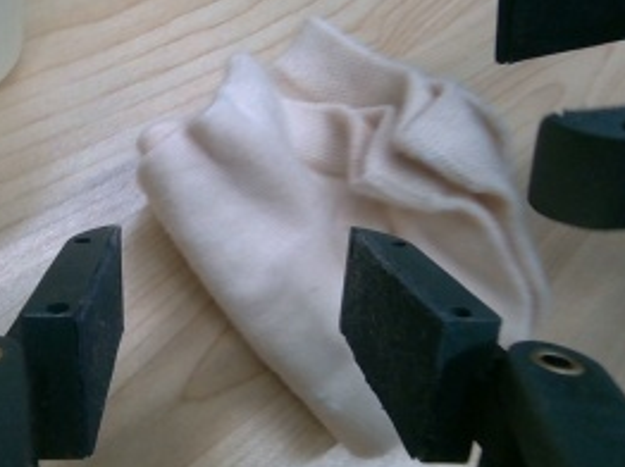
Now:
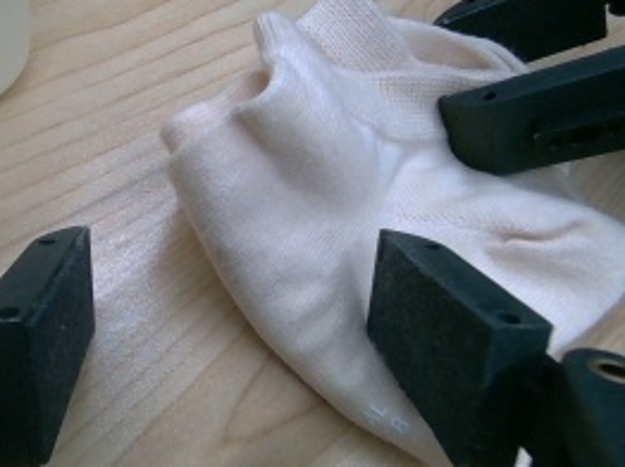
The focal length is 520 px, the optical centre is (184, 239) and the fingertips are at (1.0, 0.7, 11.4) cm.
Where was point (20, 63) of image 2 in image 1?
[13, 57]
